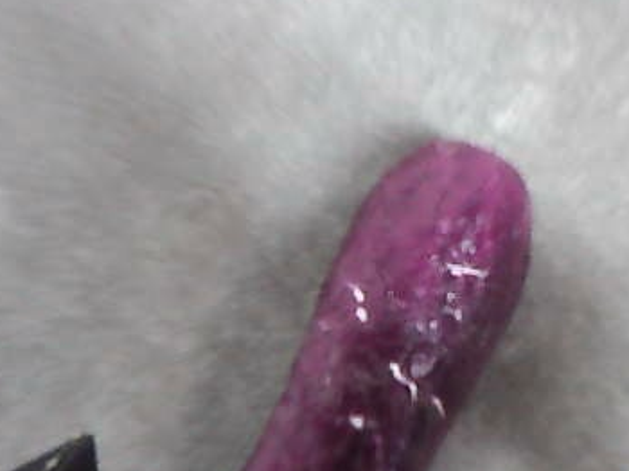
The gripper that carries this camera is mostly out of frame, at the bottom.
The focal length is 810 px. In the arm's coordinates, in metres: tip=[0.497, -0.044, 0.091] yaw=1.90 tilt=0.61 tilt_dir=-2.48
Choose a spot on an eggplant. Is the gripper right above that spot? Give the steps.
Eggplant: pixel (389, 419)
Going straight down, the gripper lands at: (420, 459)
Gap right in the picture: about -0.005 m
Gap up in the picture: about 0.008 m
Picture right, in the arm's axes = (cos(yaw), sin(yaw)) = (cos(1.90), sin(1.90)) = (-0.323, 0.946)
Picture up, in the arm's axes = (-sin(yaw), cos(yaw)) = (-0.946, -0.323)
Move = gap right * picture right + gap up * picture up = -0.005 * (-0.323, 0.946) + 0.008 * (-0.946, -0.323) = (-0.006, -0.007) m
Target = tip + move = (0.497, -0.044) + (-0.006, -0.007) = (0.491, -0.051) m
Length of the move = sqrt((-0.006)^2 + (-0.007)^2) = 0.009 m
Lined up (within 0.02 m)? 0.009 < 0.02, so yes
